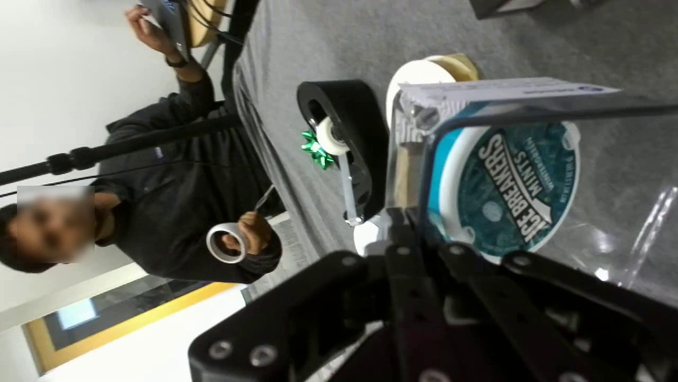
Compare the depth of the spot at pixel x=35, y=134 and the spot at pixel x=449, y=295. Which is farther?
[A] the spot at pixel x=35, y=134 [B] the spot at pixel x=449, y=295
A

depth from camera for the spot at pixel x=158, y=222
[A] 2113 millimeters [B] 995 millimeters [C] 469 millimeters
B

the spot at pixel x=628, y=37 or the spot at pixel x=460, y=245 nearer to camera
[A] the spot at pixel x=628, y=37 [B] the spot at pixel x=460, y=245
B

